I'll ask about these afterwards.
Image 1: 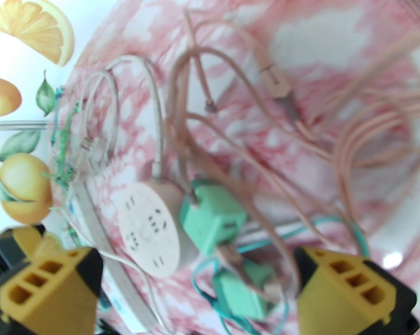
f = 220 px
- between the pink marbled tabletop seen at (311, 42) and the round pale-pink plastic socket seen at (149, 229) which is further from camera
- the round pale-pink plastic socket
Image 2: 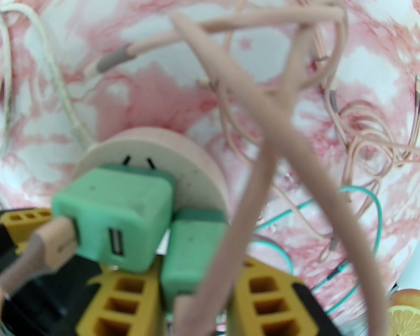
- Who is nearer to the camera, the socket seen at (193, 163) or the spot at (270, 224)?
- the socket seen at (193, 163)
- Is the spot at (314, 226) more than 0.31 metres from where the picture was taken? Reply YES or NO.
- NO
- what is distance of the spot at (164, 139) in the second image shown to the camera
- 0.107 metres
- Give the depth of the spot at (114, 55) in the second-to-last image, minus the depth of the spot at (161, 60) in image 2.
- 0.161 metres
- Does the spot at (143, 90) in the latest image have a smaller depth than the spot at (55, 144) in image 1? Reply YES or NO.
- YES
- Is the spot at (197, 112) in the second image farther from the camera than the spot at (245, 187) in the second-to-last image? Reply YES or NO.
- NO
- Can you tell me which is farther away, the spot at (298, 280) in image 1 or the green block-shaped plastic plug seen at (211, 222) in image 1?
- the green block-shaped plastic plug seen at (211, 222) in image 1
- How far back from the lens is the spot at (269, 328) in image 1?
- 0.142 metres
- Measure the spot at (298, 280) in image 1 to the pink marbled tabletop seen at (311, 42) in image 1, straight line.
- 0.143 metres
